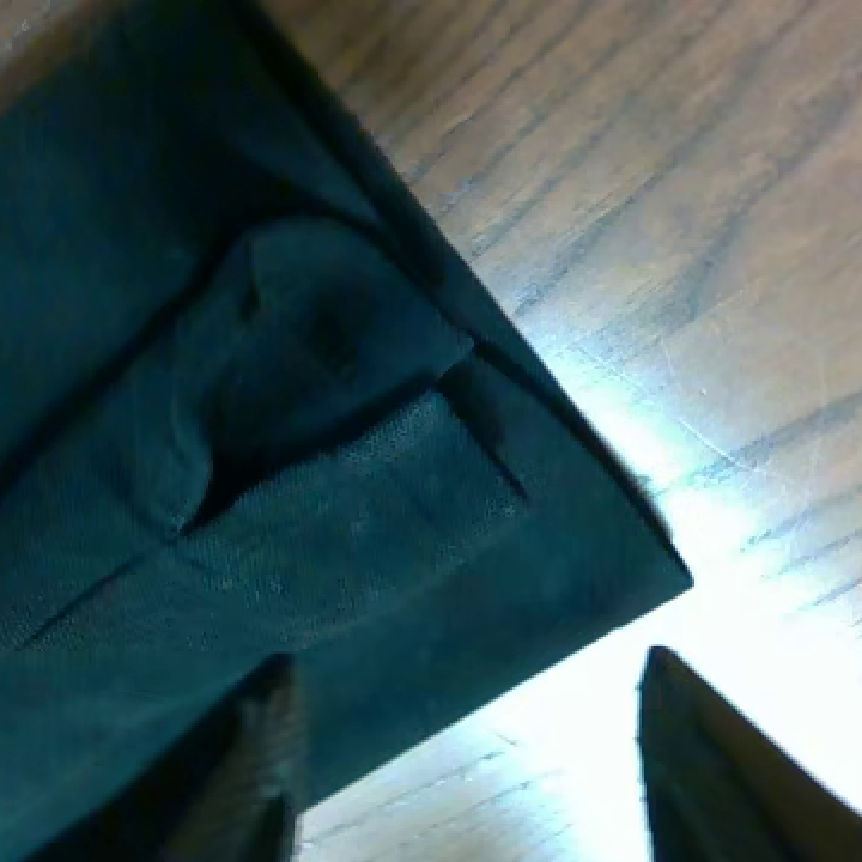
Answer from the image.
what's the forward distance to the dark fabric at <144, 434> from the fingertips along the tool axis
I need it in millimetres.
65 millimetres

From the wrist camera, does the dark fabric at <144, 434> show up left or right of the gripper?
left

